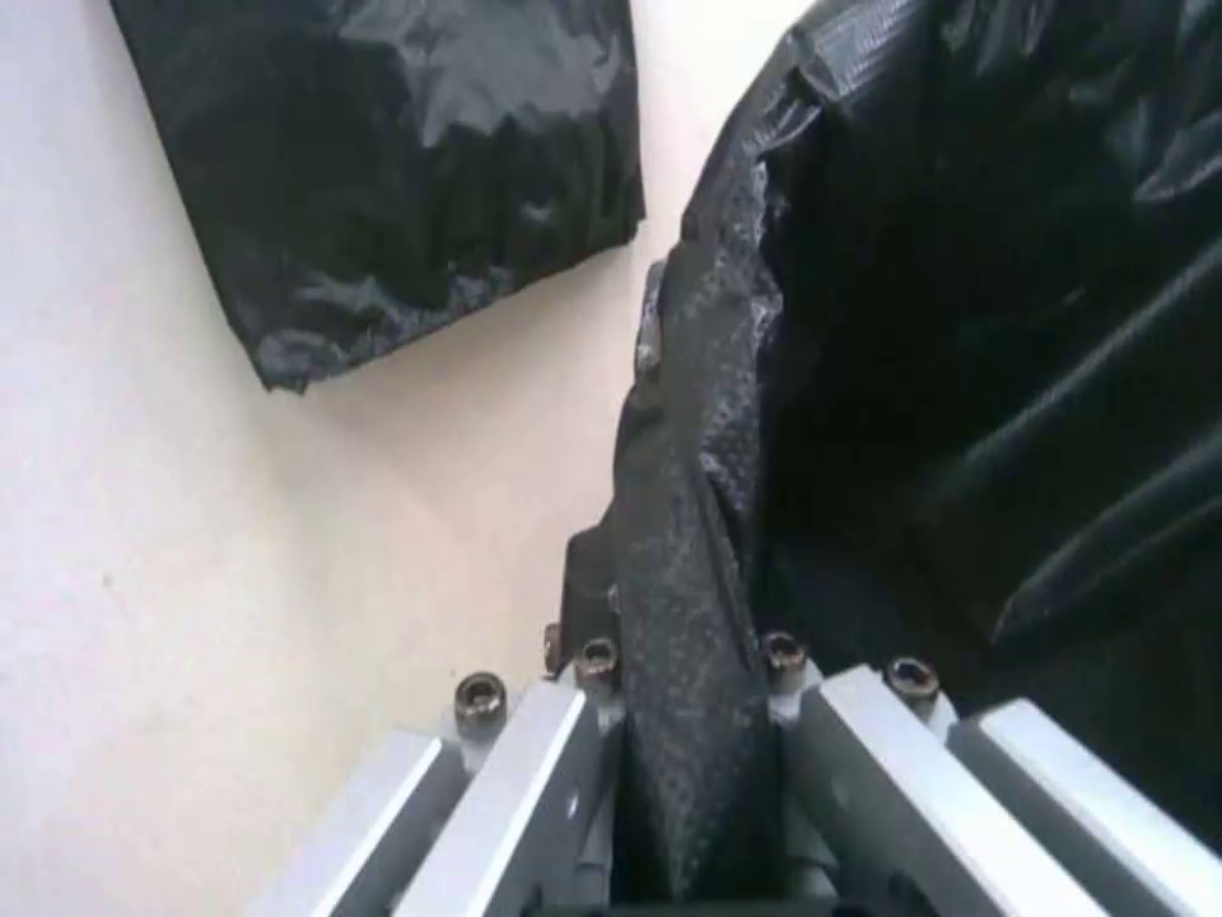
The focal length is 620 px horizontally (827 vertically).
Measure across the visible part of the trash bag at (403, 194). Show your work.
Actual span ≈ 29.6 cm
Edges: (182, 194), (642, 194)
Span in pixels = 642 - 182 = 460 px
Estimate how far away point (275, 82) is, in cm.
30.6
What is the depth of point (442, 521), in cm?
50.1
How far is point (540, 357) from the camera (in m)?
0.50
